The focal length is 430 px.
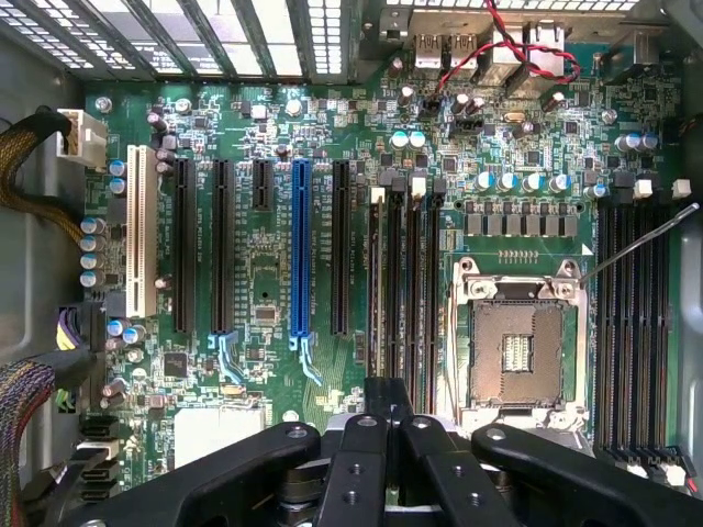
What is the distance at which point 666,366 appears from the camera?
231 millimetres

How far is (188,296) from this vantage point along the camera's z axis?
0.225m

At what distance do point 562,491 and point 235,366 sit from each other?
178 millimetres

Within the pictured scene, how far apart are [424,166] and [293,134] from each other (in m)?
0.072

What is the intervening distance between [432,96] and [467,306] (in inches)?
4.31

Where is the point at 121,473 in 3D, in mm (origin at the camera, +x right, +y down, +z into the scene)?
(-122, 109, 227)

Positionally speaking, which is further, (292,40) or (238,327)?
(238,327)

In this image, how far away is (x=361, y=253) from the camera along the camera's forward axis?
23.0cm

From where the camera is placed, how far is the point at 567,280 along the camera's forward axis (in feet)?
0.753

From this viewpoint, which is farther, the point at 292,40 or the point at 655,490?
the point at 292,40

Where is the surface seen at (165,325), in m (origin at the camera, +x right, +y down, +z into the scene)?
(-0.099, 0.030, 0.229)

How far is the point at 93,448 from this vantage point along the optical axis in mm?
219

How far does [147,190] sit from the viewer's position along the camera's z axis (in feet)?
0.709

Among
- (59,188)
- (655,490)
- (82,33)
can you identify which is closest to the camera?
(655,490)

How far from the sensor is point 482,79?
0.731 feet

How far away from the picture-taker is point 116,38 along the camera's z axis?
18.7cm

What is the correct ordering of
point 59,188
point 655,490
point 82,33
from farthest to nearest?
point 59,188 → point 82,33 → point 655,490

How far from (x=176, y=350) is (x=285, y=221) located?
0.296ft

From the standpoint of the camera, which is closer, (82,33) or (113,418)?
(82,33)

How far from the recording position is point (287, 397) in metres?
0.231

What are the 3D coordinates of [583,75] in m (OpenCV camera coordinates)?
(0.126, -0.105, 0.232)

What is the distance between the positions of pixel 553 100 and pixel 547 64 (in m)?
0.024

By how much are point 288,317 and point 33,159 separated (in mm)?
146
